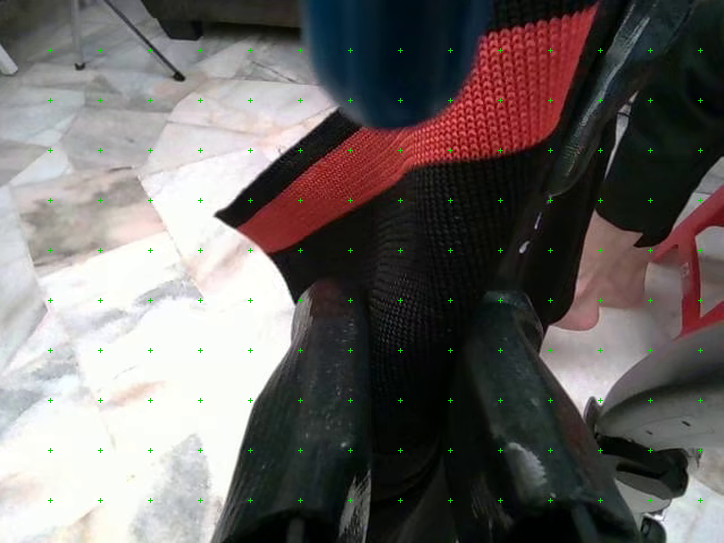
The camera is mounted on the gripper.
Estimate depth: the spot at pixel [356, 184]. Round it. The camera is 4 inches from the spot at pixel [356, 184].
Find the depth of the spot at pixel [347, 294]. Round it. About 3 inches.
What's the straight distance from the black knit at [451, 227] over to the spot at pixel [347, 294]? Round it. Looks like 1 inch.
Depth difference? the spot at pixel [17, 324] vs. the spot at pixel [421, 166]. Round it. 37 inches.
